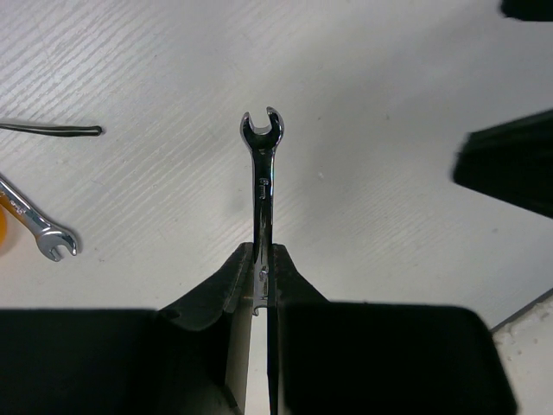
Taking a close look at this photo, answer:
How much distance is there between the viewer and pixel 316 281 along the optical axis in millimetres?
238

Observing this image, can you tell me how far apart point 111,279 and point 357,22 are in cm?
20.7

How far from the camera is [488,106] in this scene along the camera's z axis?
0.210m

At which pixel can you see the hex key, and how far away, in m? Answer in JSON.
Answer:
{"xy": [52, 130], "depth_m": 0.169}

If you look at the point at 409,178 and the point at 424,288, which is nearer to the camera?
the point at 409,178

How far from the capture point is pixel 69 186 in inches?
7.26

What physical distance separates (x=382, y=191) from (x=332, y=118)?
60 mm

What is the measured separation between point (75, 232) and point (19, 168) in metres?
0.044

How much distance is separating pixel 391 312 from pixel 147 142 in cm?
17.6

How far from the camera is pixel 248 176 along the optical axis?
20.0 cm

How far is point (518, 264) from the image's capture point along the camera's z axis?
0.267 meters

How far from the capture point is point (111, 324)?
35 millimetres

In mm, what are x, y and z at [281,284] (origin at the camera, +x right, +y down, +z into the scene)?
(2, 20, 97)

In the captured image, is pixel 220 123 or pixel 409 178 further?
pixel 409 178

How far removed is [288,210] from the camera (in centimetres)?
21.3

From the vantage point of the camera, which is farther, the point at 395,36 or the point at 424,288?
the point at 424,288

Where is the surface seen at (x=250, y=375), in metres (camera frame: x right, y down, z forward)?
(-0.018, 0.126, 0.261)

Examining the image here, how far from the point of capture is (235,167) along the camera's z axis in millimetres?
197
